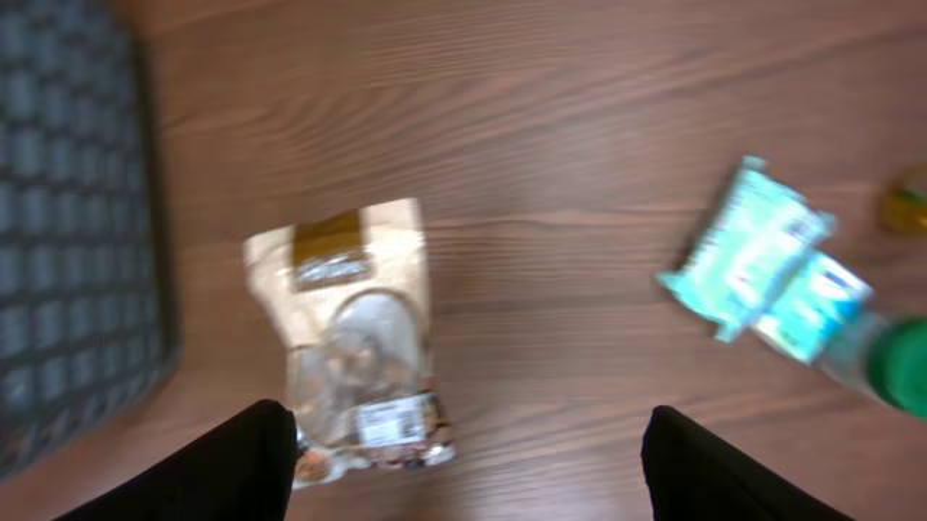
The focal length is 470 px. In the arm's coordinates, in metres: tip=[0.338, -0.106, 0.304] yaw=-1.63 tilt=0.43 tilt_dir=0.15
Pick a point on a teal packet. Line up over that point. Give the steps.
Teal packet: pixel (764, 232)
Where the gripper would land: (497, 290)
Gap right in the picture ≈ 0.203 m
Gap up in the picture ≈ 0.051 m
Picture right, in the arm's axes = (cos(yaw), sin(yaw)) = (cos(-1.63), sin(-1.63)) = (-0.059, -0.998)
Picture up, in the arm's axes = (-sin(yaw), cos(yaw)) = (0.998, -0.059)
Move = gap right × picture right + gap up × picture up = 0.203 × (-0.059, -0.998) + 0.051 × (0.998, -0.059) = (0.039, -0.206) m
New position = tip + move = (0.338, -0.106) + (0.039, -0.206) = (0.377, -0.312) m
Length of the move = √(0.039² + (-0.206)²) = 0.210 m
Already lined up (within 0.02 m)? 0.210 ≥ 0.02, so no
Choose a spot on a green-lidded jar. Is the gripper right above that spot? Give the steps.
Green-lidded jar: pixel (874, 359)
Where the gripper would land: (497, 290)
Gap right in the picture ≈ 0.254 m
Gap up in the picture ≈ -0.035 m
Picture right, in the arm's axes = (cos(yaw), sin(yaw)) = (cos(-1.63), sin(-1.63)) = (-0.059, -0.998)
Picture up, in the arm's axes = (-sin(yaw), cos(yaw)) = (0.998, -0.059)
Move = gap right × picture right + gap up × picture up = 0.254 × (-0.059, -0.998) + (-0.035) × (0.998, -0.059) = (-0.050, -0.251) m
New position = tip + move = (0.338, -0.106) + (-0.050, -0.251) = (0.288, -0.357) m
Length of the move = √((-0.050)² + (-0.251)²) = 0.256 m
Lined up (within 0.02 m)? 0.256 ≥ 0.02, so no
